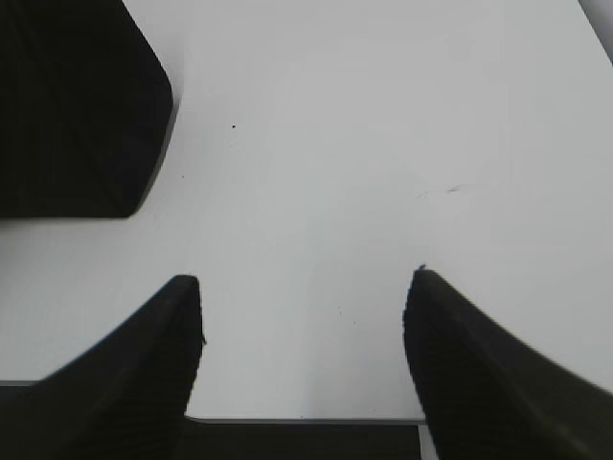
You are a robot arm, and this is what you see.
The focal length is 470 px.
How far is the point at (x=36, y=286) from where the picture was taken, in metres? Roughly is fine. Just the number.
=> 0.37
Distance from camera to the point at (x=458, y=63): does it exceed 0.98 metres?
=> no
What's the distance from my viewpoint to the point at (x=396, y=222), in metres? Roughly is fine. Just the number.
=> 0.36
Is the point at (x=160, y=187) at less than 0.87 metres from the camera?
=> yes
